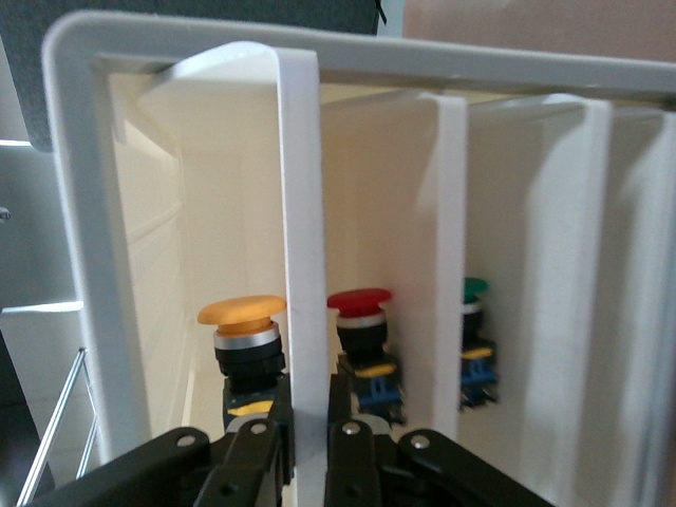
Q: depth of the red-capped button
Report lengths in cm. Format: JSON
A: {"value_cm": 22.9}
